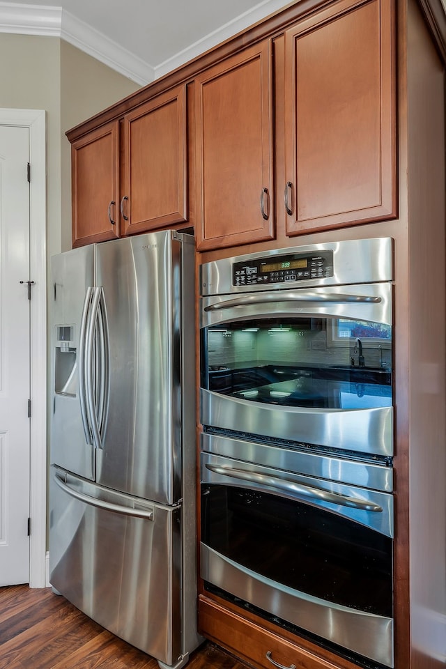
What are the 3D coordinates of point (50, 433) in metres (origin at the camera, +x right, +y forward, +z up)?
(-0.93, 2.31, -0.53)

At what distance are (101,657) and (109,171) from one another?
2.20 m

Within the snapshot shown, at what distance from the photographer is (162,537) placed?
171cm

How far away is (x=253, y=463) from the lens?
1605mm

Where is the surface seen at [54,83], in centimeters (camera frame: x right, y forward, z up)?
(-94, 240, 140)

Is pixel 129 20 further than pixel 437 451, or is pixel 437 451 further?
pixel 129 20

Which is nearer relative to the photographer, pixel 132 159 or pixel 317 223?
pixel 317 223

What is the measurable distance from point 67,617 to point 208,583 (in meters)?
0.81

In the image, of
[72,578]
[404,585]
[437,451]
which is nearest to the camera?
[404,585]

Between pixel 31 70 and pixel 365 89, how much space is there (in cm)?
195

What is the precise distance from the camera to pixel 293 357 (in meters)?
1.50

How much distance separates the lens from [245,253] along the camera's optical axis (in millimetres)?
1665

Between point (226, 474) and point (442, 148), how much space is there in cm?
157

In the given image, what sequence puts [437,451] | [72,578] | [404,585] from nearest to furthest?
1. [404,585]
2. [437,451]
3. [72,578]

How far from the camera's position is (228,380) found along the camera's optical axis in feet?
5.56

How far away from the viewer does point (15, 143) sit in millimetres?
2359

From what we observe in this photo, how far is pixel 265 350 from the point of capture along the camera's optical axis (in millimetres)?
1575

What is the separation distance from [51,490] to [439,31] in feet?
8.58

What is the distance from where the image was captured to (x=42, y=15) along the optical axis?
231cm

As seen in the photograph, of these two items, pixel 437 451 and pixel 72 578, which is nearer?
pixel 437 451

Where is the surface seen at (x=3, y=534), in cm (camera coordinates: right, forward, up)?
(-119, 235, -109)

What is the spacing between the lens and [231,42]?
165cm

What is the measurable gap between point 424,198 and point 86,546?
79.3 inches
